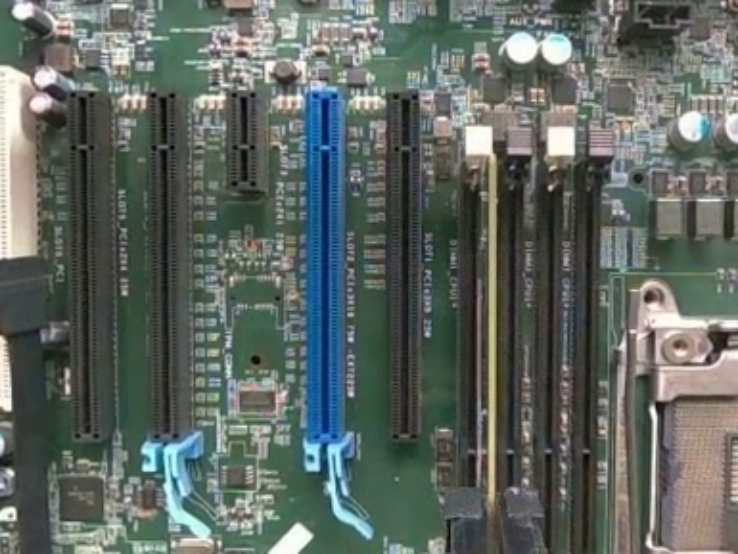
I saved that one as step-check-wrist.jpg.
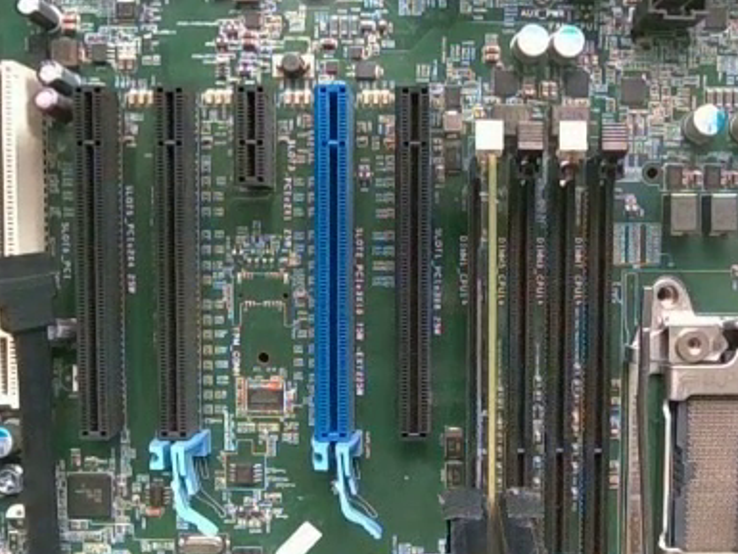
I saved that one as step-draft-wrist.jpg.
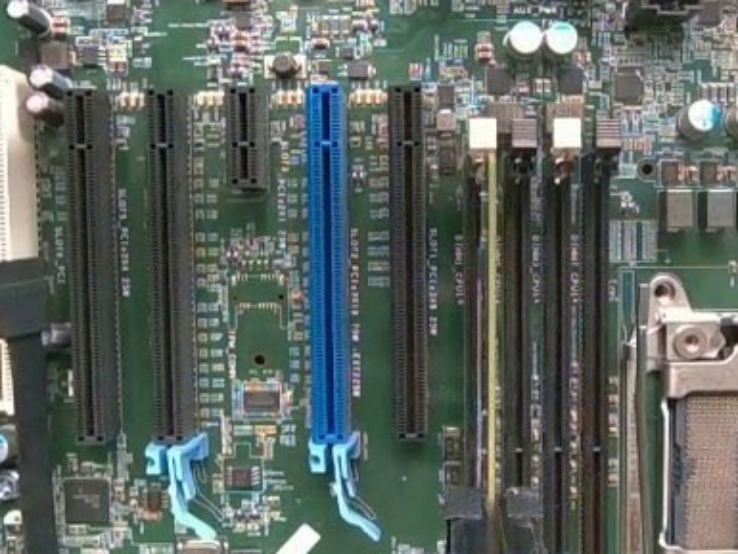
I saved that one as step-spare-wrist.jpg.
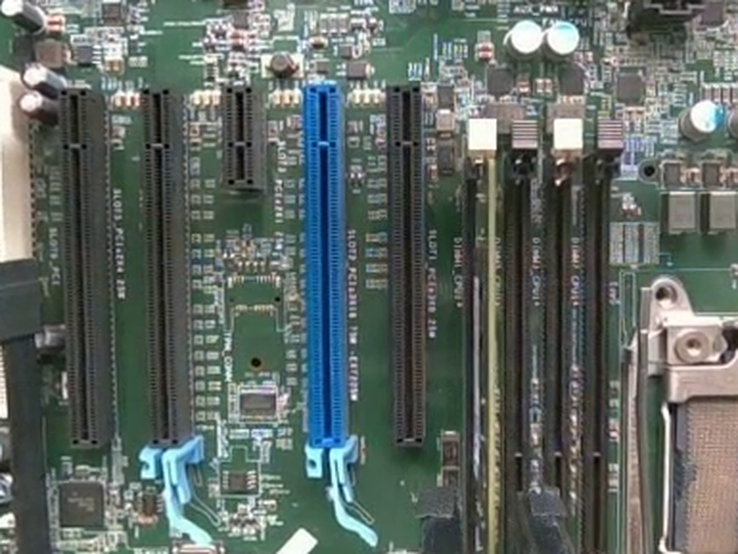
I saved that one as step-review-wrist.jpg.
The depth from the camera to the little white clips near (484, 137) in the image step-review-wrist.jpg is 175 mm.
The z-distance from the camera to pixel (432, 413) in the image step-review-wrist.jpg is 199 mm.
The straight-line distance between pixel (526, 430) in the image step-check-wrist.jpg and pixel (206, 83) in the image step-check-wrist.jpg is 127 mm.
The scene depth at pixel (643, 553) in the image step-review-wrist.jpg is 194 mm.
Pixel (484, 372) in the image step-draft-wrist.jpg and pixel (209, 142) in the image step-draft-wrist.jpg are 95 mm apart.
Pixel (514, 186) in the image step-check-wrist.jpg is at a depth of 196 mm.
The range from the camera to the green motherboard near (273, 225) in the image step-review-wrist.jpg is 201 mm.
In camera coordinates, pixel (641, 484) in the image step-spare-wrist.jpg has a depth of 196 mm.
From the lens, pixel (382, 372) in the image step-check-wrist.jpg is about 206 mm away.
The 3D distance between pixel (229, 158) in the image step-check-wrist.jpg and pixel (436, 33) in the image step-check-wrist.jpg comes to 64 mm.
